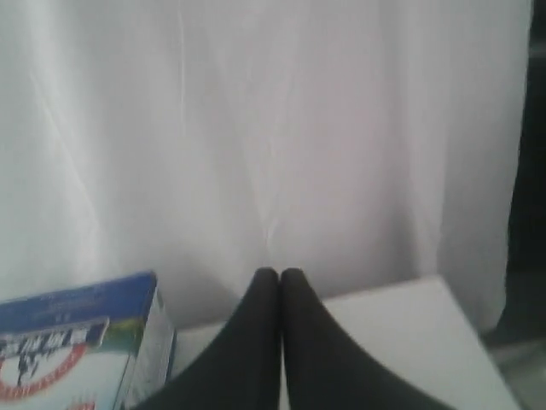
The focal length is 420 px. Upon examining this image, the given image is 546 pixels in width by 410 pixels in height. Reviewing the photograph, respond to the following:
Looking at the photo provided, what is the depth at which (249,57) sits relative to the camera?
54.9 centimetres

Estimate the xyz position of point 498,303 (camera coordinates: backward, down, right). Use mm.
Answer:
(-751, 207, 401)

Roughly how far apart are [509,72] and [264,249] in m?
0.433

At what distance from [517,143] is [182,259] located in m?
0.530

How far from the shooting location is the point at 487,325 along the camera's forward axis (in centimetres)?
77.0

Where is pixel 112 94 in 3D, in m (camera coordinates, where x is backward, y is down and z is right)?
(-0.549, -0.119, -0.207)

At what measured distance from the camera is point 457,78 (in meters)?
0.579

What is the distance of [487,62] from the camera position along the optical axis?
0.575 m

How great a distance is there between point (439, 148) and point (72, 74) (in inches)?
19.98

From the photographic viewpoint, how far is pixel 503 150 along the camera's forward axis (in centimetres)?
62.5

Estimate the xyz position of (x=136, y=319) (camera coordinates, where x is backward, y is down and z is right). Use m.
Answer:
(-0.526, 0.166, -0.169)

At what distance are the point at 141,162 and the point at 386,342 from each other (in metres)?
0.439

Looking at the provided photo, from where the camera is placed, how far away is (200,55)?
54.1 cm

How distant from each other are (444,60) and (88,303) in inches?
22.62

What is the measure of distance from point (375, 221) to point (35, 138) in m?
0.504

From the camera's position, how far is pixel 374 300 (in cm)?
69.4

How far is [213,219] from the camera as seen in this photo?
0.637 meters

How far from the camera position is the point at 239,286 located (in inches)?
27.36
